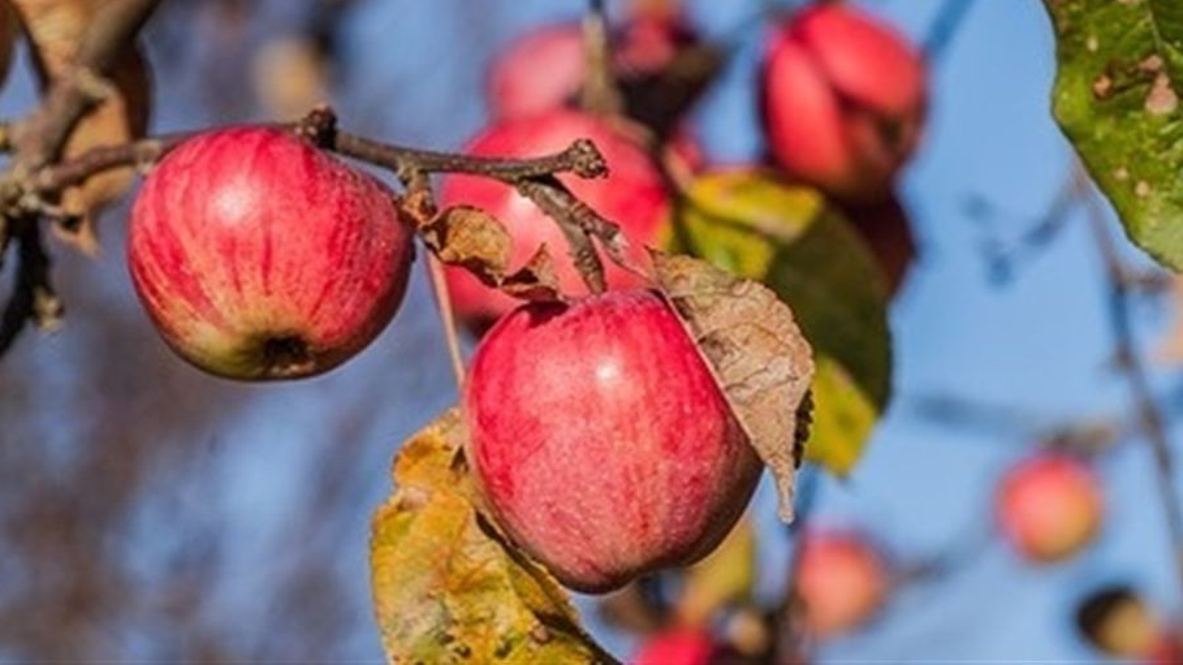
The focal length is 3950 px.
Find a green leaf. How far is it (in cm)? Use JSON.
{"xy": [808, 286], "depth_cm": 104.0}
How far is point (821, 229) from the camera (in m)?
1.049
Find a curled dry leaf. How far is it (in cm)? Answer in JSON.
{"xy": [55, 43], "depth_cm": 104.0}
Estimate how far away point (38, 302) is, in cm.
95.0
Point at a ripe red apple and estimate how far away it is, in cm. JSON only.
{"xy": [605, 439], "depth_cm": 81.3}
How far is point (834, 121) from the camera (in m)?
1.142
